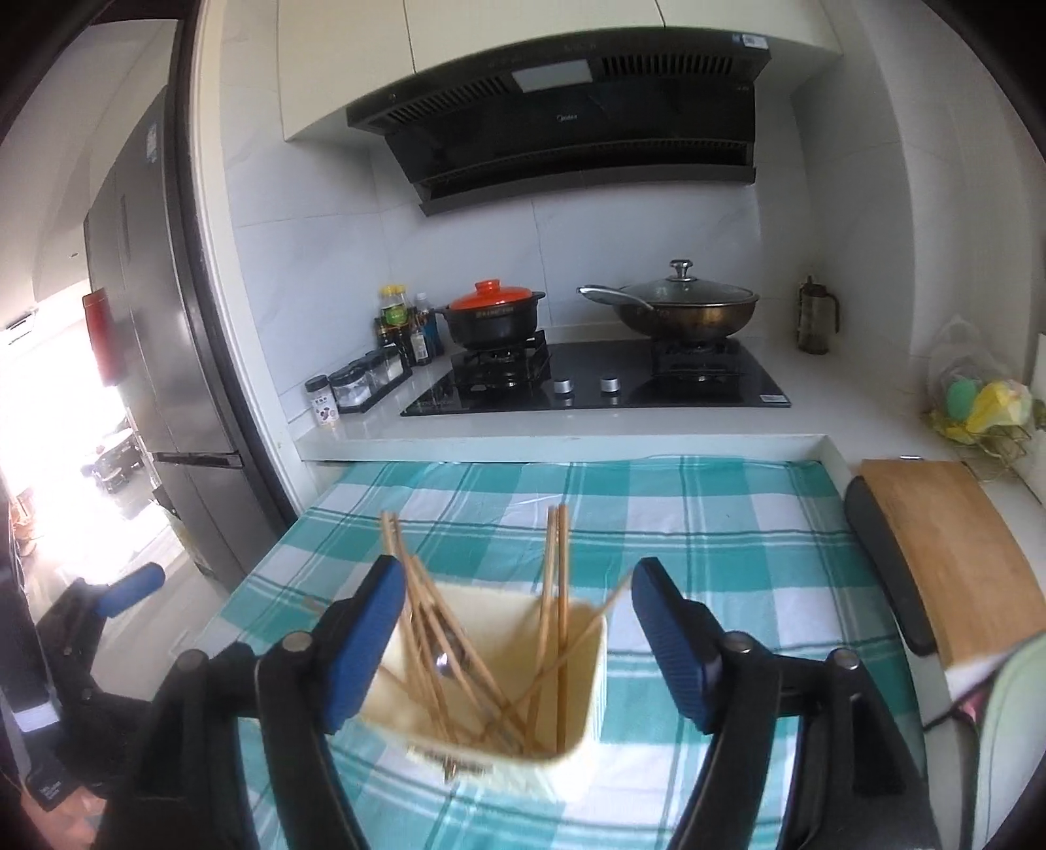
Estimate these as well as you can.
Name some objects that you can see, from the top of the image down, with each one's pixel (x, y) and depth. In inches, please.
- french press: [818, 309]; 29.3 in
- orange and black pot: [494, 316]; 32.0 in
- spice jar: [392, 355]; 40.2 in
- spice jar: [374, 361]; 37.2 in
- black gas stove: [536, 374]; 34.7 in
- spice jar: [352, 386]; 34.1 in
- spice jar: [318, 388]; 31.7 in
- cream plastic container: [502, 625]; 11.7 in

